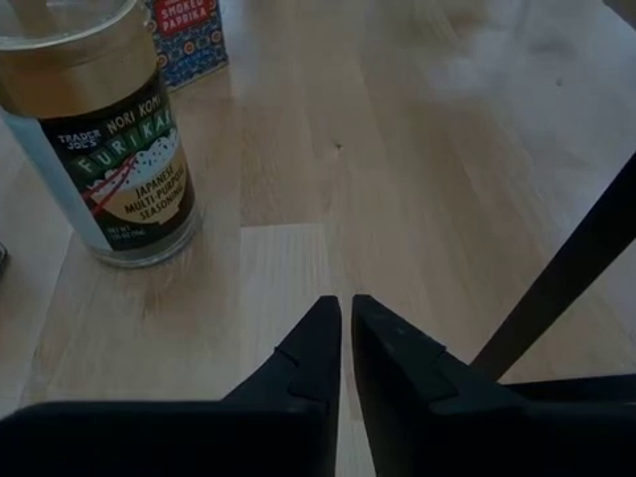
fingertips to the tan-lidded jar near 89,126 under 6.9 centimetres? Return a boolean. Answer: false
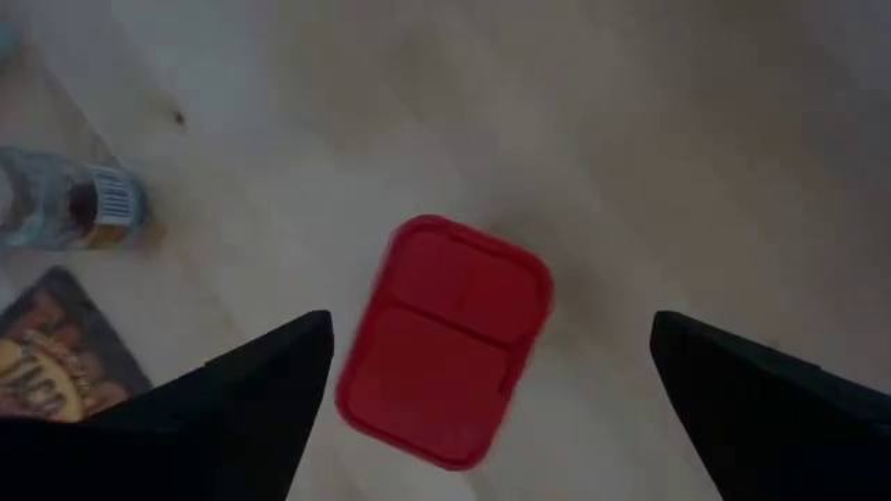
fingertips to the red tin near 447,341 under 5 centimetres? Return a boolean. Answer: true
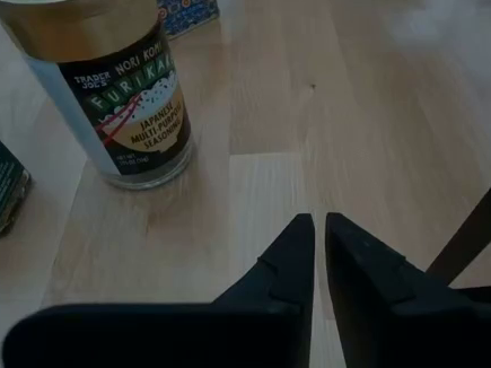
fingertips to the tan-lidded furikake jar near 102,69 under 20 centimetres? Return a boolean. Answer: true
